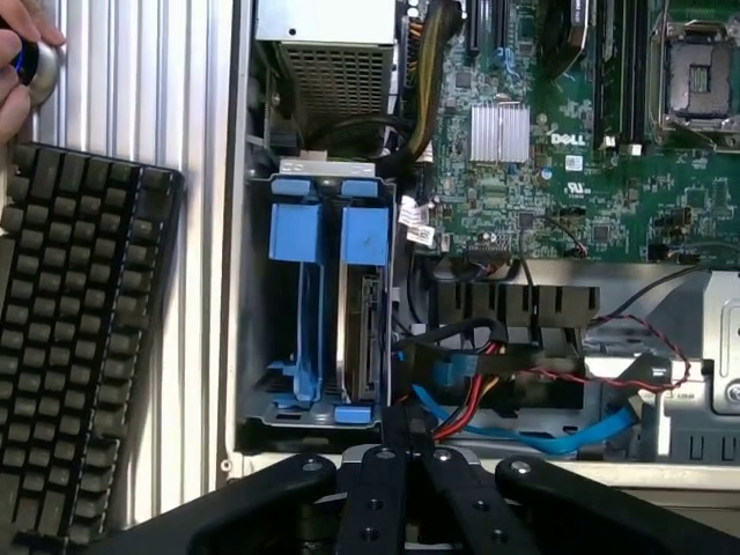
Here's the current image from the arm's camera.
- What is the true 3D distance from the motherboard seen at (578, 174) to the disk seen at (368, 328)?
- ~23.4 centimeters
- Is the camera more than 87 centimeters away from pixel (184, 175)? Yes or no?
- No
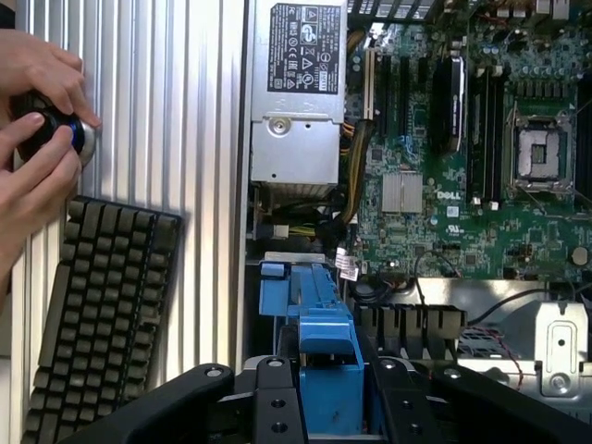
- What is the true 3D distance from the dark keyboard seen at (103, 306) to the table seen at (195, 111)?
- ~24.5 centimeters
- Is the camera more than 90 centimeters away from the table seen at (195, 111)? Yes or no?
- No
